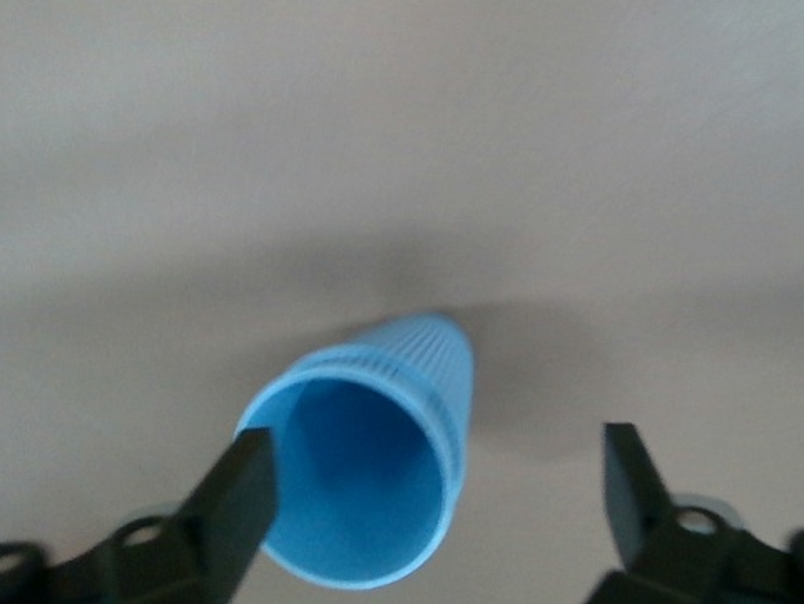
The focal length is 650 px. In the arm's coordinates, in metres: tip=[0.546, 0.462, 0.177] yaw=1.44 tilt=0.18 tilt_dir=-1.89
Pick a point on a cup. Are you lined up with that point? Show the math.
Cup: pixel (361, 486)
Spot straight below the gripper: (518, 294)
Gap right in the image ≈ -0.051 m
Gap up in the image ≈ -0.056 m
Image right, in the arm's axes = (cos(yaw), sin(yaw)) = (cos(1.44), sin(1.44)) = (0.130, 0.991)
Image up, in the arm's axes = (-sin(yaw), cos(yaw)) = (-0.991, 0.130)
Move = gap right × image right + gap up × image up = -0.051 × (0.130, 0.991) + (-0.056) × (-0.991, 0.130) = (0.049, -0.058) m
Target = tip + move = (0.546, 0.462) + (0.049, -0.058) = (0.595, 0.404) m
Length of the move = √(0.049² + (-0.058)²) = 0.076 m
Lined up (within 0.02 m)? 0.076 ≥ 0.02, so no
